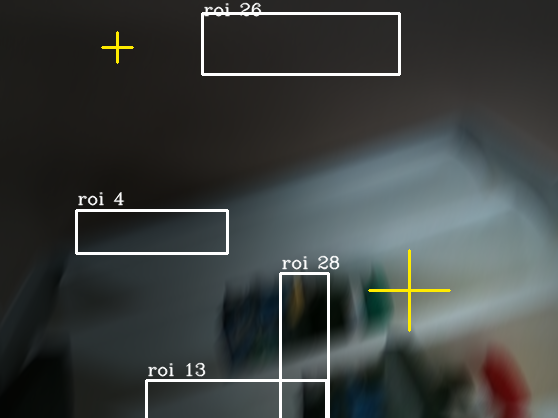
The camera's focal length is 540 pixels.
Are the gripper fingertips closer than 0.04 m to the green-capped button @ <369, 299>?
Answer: No.
